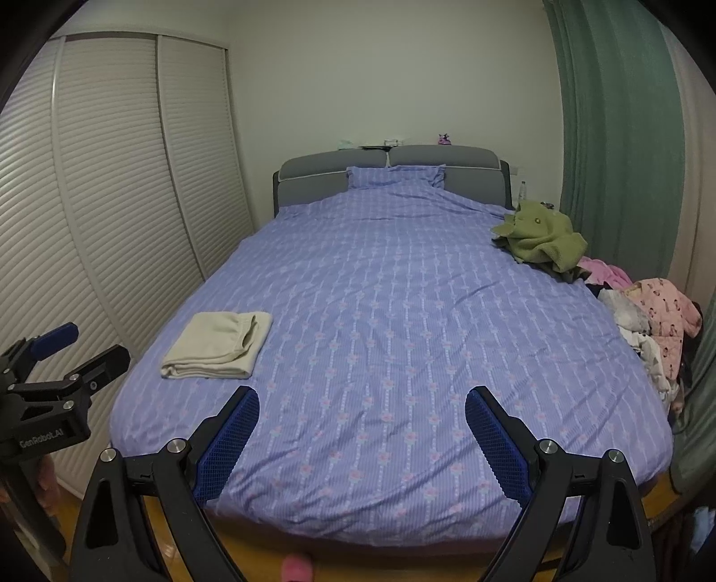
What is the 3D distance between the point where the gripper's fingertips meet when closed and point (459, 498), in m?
0.435

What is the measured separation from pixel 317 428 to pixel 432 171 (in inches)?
70.84

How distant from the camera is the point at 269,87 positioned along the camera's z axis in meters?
1.729

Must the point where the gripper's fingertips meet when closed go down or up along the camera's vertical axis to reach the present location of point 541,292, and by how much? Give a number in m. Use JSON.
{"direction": "up", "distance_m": 0.091}

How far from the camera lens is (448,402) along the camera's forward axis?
1.819ft

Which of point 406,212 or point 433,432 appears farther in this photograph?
point 406,212

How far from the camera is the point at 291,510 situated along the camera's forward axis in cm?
41.8

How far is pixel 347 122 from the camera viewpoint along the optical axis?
1893 mm

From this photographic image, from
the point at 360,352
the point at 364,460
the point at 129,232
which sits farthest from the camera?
the point at 129,232

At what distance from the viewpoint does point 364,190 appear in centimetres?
170.4

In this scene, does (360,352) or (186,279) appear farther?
(186,279)

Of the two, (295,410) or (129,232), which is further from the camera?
(129,232)

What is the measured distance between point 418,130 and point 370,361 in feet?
6.591

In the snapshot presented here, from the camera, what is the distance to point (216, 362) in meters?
0.690

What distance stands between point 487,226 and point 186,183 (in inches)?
78.28

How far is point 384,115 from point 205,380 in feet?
7.202

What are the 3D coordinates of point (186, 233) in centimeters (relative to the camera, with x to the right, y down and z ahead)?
(-122.8, -52.2, 160.8)

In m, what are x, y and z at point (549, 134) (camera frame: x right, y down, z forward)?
(1.612, -1.478, 1.575)

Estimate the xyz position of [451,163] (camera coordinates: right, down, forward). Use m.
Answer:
(0.670, -1.063, 1.758)

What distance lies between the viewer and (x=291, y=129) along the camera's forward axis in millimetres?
1956

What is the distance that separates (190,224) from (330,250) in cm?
121.3

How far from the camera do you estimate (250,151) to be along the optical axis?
209.3 cm

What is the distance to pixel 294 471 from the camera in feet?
1.523

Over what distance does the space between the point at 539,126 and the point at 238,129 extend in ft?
8.711

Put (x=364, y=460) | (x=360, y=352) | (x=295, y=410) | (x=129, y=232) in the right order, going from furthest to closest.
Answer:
(x=129, y=232) > (x=360, y=352) > (x=295, y=410) > (x=364, y=460)

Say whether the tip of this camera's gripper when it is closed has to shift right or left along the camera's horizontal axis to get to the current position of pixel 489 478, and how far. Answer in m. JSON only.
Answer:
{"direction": "right", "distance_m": 0.237}

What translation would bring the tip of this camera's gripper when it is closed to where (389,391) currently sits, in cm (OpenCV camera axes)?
(6.4, 15.1, 46.5)
